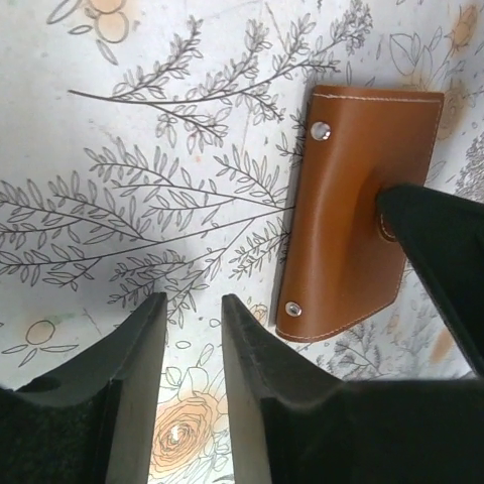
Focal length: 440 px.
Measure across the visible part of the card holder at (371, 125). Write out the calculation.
True size ~ 10.3 cm
Edge pixels: (340, 330), (378, 88)
Apparent size = sqrt((378 - 340)**2 + (330 - 88)**2) = 245 px
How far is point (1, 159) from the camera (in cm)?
10.5
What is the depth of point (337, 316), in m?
0.190
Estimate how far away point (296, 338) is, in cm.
18.7
